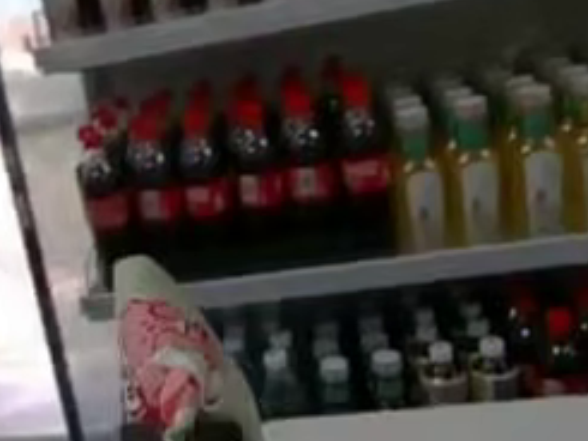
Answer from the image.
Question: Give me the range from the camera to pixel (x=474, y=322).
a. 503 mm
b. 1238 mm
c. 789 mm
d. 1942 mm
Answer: b. 1238 mm

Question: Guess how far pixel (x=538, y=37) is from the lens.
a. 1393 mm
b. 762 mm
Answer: a. 1393 mm

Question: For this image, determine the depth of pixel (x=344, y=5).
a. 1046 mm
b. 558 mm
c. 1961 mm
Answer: a. 1046 mm

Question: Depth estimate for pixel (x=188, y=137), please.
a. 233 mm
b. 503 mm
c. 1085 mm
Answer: c. 1085 mm

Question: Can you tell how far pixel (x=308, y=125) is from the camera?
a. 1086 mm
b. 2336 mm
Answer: a. 1086 mm

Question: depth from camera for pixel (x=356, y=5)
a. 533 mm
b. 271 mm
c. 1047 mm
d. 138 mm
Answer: c. 1047 mm

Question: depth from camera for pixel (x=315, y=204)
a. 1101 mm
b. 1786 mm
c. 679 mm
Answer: a. 1101 mm

